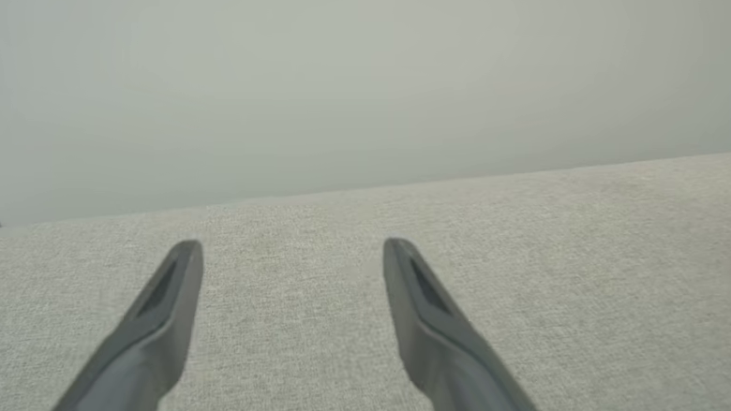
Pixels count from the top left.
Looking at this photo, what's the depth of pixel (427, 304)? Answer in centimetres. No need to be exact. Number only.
9
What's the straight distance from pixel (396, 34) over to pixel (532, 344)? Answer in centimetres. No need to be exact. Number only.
42
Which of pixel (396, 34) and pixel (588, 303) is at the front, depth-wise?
pixel (588, 303)
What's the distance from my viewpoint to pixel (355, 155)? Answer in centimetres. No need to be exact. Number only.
63
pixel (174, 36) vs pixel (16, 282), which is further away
pixel (174, 36)
